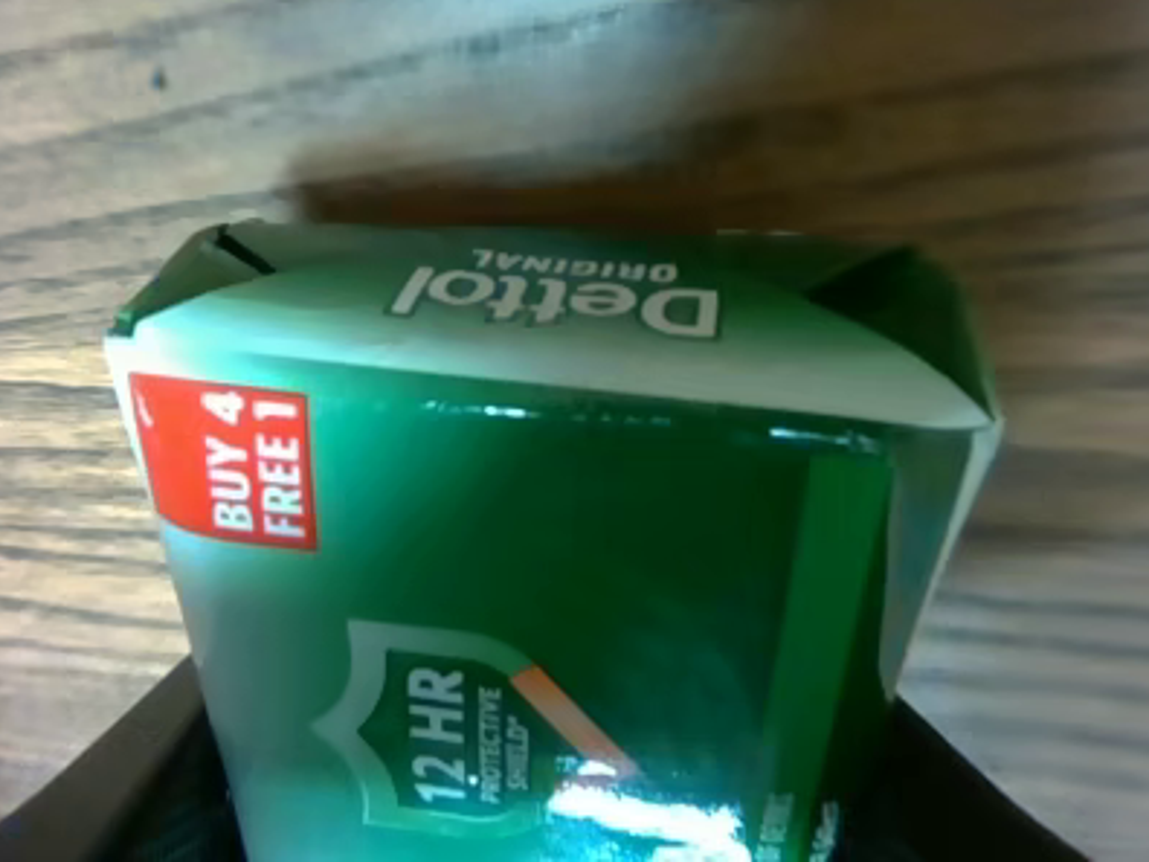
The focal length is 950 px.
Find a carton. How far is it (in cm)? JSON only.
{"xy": [567, 468], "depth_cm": 5.4}
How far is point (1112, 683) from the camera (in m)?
0.095
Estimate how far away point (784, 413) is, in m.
0.052
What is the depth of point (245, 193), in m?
0.088
